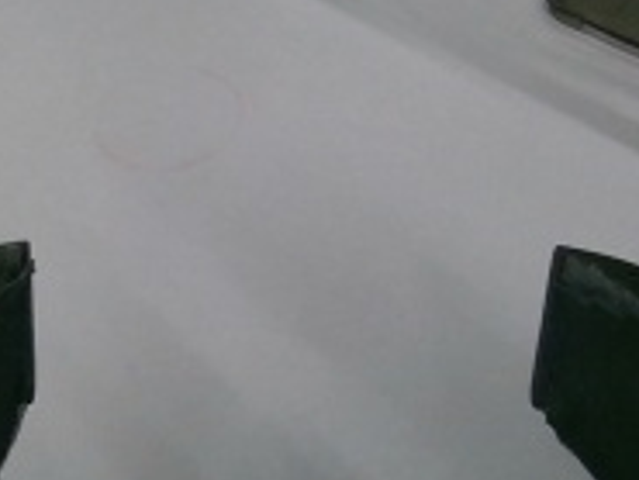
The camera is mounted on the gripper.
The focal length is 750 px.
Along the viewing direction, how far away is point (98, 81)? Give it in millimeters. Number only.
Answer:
205
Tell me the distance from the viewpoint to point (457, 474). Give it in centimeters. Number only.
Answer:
14.0
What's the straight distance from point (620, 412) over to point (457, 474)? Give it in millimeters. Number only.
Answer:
57
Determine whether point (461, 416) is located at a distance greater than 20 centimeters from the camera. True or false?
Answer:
False
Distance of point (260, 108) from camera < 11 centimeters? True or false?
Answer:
False
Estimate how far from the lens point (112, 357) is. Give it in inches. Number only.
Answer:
6.0
